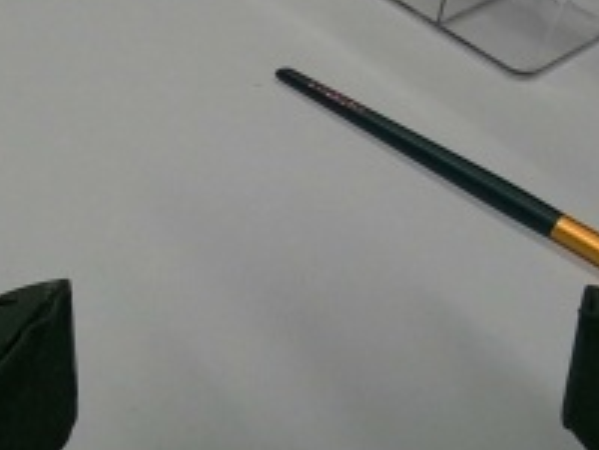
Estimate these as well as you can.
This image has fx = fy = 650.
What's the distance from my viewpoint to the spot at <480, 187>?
20.4 centimeters
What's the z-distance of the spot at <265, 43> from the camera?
25.7 centimeters
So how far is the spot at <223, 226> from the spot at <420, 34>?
12.3 centimeters
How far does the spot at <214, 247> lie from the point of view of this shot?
18.8 centimeters
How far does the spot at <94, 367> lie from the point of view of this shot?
16.2 centimeters
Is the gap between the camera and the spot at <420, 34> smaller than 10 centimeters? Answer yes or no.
no
